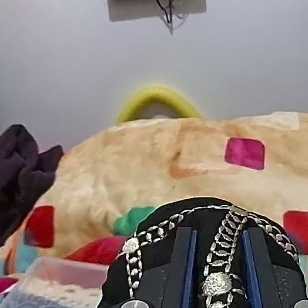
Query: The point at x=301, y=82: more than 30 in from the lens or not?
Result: Yes.
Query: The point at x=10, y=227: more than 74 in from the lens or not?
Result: No.
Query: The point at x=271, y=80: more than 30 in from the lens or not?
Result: Yes.
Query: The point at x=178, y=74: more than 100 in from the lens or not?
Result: No.
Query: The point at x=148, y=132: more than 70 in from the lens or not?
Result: No.
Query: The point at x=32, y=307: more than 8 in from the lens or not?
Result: Yes.
